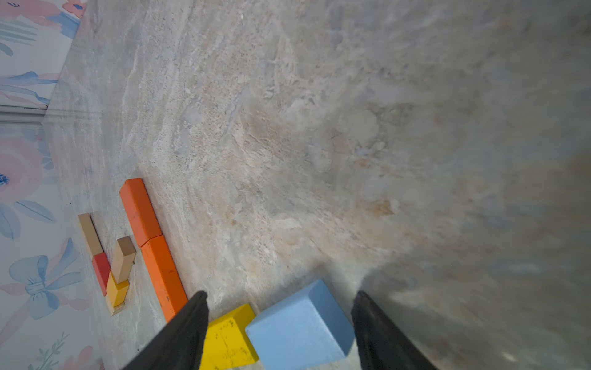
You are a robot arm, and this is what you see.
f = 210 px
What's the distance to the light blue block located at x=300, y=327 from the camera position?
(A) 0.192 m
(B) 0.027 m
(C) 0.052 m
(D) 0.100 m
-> D
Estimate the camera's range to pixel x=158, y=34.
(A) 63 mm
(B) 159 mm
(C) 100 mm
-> B
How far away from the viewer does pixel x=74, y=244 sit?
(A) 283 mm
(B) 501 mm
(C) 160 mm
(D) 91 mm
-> B
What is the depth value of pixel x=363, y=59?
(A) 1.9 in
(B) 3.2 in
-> B
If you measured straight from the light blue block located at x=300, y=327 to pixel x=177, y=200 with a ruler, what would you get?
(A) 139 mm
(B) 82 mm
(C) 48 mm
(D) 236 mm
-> A
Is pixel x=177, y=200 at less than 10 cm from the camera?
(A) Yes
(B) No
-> B
